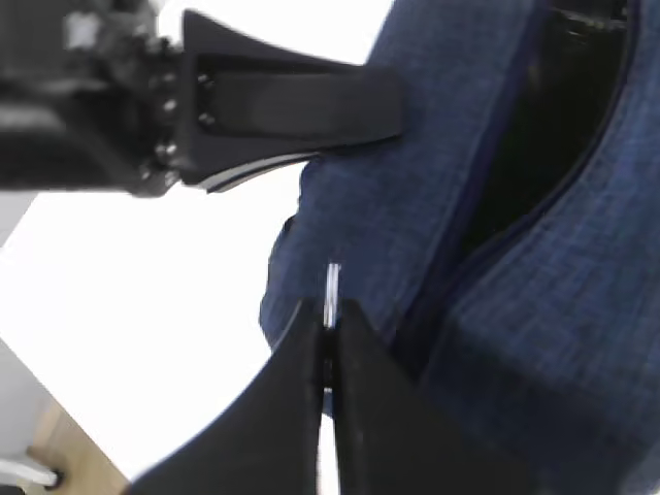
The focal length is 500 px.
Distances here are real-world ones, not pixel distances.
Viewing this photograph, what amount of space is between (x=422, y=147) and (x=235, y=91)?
6.8cm

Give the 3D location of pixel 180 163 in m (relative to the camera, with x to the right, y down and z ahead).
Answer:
(-0.054, -0.023, 0.180)

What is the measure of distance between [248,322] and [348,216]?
24.7cm

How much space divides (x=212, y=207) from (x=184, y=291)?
80mm

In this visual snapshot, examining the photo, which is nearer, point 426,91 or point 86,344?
point 426,91

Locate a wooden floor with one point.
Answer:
(61, 455)

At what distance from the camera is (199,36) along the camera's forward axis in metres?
0.170

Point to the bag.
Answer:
(579,309)

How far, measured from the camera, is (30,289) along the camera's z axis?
0.565 meters

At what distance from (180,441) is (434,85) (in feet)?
1.077

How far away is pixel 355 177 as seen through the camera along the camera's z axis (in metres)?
0.169

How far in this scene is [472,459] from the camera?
6.2cm

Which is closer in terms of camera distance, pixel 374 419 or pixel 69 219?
pixel 374 419

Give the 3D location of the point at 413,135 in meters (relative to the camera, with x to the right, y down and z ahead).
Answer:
(0.026, -0.030, 0.166)

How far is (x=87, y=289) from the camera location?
511mm

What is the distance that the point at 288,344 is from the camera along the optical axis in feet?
0.310

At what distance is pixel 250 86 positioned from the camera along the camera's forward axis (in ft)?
0.578

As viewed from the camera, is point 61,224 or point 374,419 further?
point 61,224

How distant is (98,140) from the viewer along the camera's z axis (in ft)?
0.581
